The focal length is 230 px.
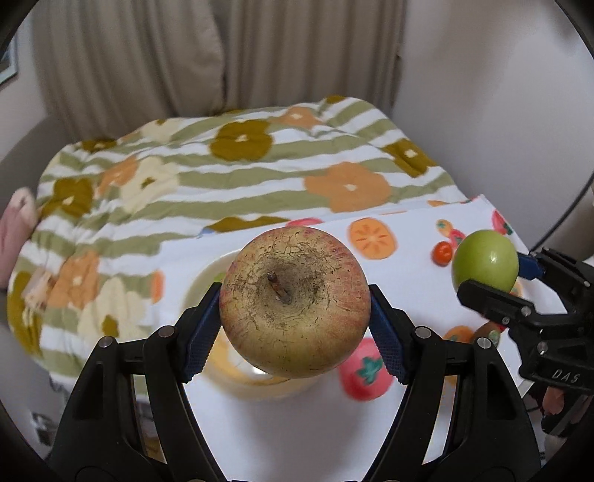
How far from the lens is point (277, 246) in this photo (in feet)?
0.326

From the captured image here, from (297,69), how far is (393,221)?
42.17 inches

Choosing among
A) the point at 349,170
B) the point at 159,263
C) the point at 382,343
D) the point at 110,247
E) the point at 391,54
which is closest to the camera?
the point at 382,343

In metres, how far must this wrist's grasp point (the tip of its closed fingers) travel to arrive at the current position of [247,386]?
0.169

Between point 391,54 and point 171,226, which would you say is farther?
point 391,54

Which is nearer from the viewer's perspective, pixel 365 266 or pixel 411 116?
pixel 365 266

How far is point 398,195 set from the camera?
0.696m

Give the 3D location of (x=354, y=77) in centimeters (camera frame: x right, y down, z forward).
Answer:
(35.3, -89.8, 112.1)

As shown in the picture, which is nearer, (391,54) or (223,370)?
(223,370)

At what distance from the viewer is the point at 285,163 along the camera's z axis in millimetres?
776

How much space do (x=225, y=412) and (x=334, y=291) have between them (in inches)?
9.31

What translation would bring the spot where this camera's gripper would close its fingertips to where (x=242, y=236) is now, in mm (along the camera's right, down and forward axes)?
(-86, -20, 240)

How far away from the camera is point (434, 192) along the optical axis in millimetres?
681

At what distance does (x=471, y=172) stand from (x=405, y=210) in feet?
2.434

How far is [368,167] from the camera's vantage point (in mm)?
762

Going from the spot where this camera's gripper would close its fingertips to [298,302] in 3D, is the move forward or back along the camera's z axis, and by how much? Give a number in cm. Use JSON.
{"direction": "back", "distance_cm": 4.6}

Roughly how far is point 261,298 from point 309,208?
56.9 centimetres

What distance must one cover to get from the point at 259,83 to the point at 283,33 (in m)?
0.316

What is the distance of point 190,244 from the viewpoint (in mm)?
356

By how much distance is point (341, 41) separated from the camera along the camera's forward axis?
92.6 cm

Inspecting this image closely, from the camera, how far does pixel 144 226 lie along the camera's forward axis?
23.63 inches

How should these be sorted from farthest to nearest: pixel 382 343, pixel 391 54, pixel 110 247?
pixel 391 54 > pixel 110 247 > pixel 382 343

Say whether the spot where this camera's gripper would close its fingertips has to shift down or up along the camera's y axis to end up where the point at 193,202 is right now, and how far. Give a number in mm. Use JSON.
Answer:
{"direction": "up", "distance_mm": 112}

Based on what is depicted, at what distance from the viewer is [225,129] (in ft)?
2.877

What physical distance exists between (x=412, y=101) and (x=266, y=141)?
92.4 centimetres

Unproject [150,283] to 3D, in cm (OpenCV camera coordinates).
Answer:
(-37.4, 14.4, 49.4)

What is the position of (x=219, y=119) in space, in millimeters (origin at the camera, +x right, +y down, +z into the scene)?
(-339, -484, 909)
